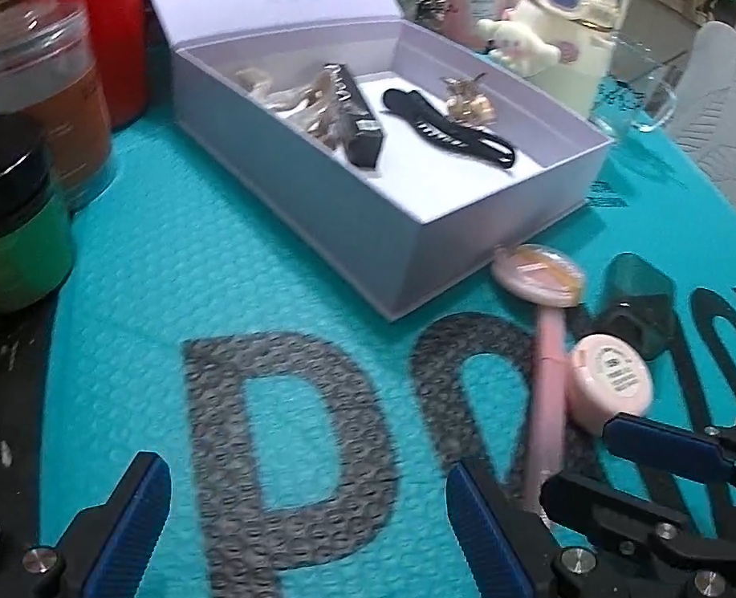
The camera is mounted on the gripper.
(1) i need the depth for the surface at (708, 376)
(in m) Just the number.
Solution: 0.261
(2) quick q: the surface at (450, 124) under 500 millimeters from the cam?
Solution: yes
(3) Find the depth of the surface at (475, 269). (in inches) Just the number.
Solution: 10.6
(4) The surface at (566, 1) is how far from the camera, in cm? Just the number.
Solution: 31.7
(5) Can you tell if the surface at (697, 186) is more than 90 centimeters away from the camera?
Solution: no
